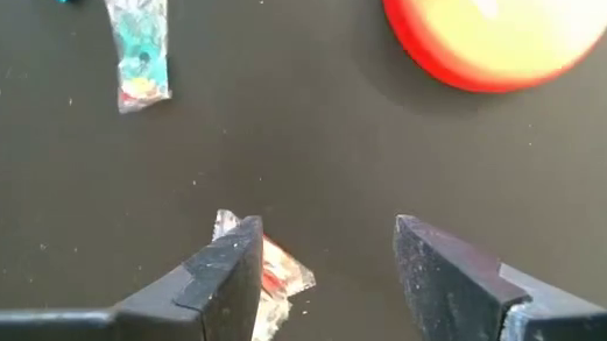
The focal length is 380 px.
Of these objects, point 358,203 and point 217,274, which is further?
point 358,203

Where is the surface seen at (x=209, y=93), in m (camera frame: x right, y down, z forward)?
(-0.059, -0.048, 0.233)

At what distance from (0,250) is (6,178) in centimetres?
4.5

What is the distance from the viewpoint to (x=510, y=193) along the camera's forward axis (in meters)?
0.26

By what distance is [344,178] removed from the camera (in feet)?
0.81

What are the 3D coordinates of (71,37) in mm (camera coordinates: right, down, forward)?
(-139, -80, 222)

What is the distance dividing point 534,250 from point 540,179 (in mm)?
50

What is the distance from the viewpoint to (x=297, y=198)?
24.4 centimetres

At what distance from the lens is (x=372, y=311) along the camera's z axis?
25.5 centimetres

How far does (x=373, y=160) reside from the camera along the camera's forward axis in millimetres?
247

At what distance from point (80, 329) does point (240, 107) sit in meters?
0.21

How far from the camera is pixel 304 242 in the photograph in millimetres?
247

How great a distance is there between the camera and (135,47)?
22.1 centimetres

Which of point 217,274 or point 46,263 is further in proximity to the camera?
point 46,263

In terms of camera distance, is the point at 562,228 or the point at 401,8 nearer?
the point at 401,8

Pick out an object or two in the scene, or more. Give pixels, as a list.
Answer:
- red-and-clear candy [276, 274]

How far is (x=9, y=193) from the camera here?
0.23 m

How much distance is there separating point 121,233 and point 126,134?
62 mm
